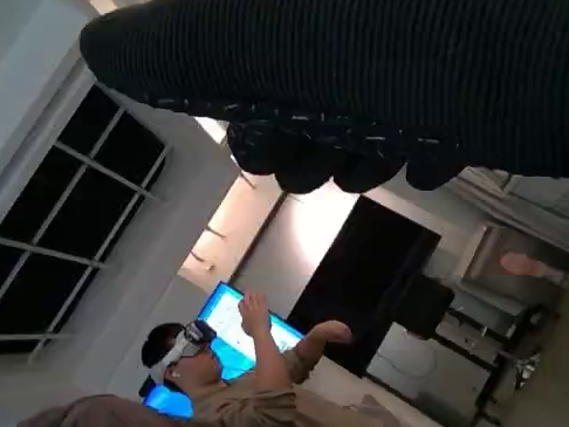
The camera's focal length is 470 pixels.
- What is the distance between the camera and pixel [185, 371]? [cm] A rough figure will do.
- Somewhere near 124 centimetres.
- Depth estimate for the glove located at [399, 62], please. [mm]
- It's roughly 75 millimetres from the lens.
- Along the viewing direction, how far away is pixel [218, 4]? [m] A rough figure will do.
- 0.09 metres, roughly.
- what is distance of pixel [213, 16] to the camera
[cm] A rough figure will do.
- 9 centimetres or so.
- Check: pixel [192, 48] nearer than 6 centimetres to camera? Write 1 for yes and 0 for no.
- 0
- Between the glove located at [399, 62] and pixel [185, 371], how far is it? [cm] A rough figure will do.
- Around 128 centimetres.
